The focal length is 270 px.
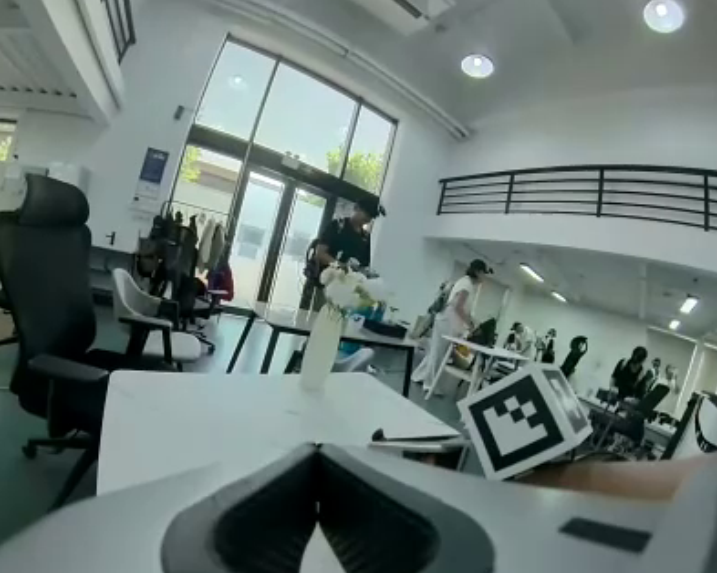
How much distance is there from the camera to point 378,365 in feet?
12.89

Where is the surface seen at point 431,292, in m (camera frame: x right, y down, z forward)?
(1.612, 0.131, 6.072)

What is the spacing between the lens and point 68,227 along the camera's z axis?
68.0cm

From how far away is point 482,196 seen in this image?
4.97m

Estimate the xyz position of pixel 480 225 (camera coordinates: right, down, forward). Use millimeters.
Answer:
(2159, -1081, 4740)

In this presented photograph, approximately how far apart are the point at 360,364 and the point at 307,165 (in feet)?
13.87

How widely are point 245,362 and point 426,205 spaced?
469.3 centimetres

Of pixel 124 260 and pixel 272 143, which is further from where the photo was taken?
pixel 272 143

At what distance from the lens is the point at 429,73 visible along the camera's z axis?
15.397 feet

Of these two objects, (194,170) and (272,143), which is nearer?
(194,170)

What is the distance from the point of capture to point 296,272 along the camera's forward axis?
15.150 ft

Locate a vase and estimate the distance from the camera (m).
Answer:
(323, 336), 0.620 m

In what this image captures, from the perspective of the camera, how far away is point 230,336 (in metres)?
3.10

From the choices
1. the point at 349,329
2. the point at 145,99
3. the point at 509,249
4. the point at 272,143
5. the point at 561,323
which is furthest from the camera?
the point at 561,323

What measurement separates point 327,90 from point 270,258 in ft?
10.59

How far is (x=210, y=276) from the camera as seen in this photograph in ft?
11.40

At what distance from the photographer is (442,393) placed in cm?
347.8

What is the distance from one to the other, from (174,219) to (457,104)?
19.003 feet

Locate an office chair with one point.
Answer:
(53, 294)
